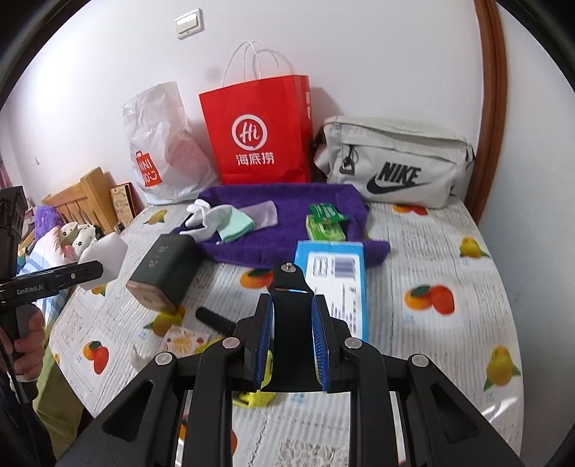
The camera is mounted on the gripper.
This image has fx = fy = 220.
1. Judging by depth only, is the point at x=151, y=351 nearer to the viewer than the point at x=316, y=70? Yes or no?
yes
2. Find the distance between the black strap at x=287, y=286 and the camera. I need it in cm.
12.6 centimetres
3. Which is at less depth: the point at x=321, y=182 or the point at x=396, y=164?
the point at x=396, y=164
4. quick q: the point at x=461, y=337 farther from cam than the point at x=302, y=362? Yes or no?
yes
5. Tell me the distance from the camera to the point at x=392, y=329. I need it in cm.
24.7 centimetres
